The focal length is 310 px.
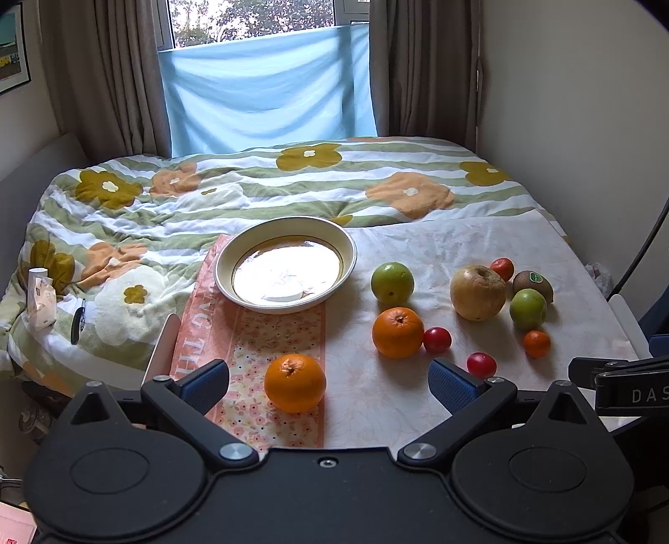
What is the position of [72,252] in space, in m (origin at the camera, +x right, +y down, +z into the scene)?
(-0.841, -0.125, 0.768)

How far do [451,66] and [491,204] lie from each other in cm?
91.2

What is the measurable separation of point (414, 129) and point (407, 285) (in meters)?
1.43

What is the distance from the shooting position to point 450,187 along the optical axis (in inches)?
38.84

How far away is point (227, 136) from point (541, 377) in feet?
5.71

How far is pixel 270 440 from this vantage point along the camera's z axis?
0.28m

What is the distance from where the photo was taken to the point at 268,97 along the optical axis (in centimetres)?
139.5

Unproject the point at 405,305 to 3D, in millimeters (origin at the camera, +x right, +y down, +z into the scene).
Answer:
(100, 19, 394)

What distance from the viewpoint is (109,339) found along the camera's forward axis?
0.62m

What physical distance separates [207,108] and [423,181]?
3.971 feet

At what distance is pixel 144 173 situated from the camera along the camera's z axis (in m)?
1.21

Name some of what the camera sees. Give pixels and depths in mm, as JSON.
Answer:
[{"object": "pink patterned runner", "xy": [251, 335], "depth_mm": 377}]

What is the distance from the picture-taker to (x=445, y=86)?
1270mm

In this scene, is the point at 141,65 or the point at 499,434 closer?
the point at 499,434

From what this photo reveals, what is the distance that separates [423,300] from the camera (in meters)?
0.40

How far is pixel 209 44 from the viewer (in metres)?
1.13

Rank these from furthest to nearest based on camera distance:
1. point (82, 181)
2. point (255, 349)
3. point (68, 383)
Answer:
point (82, 181)
point (68, 383)
point (255, 349)

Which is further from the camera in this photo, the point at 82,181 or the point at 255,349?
the point at 82,181
